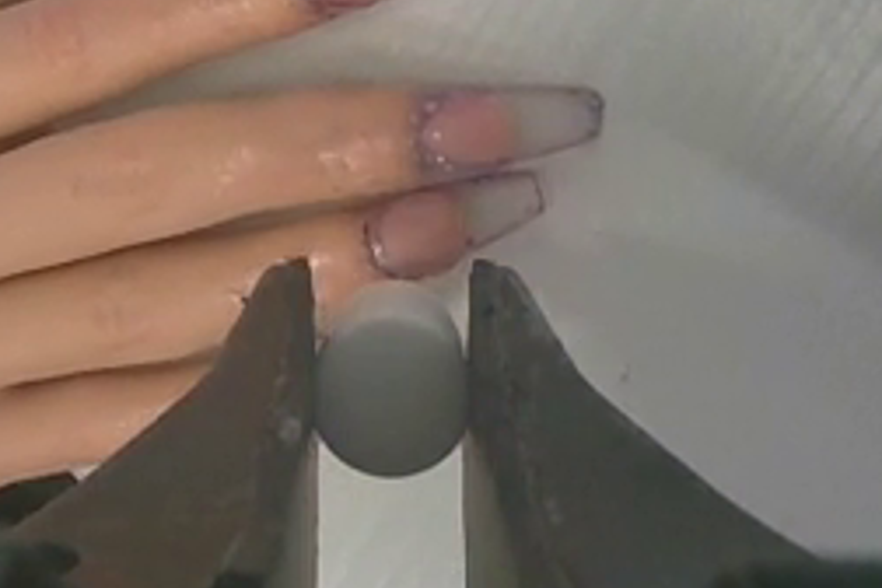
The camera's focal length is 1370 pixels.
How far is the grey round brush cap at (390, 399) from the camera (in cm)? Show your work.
True size ≈ 1.8 cm
Endpoints: (390, 285), (390, 477)
Size in pixels = 477 - 285 = 192 px
Depth = focal length * true size / size in pixels = 1370 * 1.8 / 192 = 12.8 cm
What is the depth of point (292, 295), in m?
0.132
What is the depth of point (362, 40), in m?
0.189
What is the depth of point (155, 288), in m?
0.187
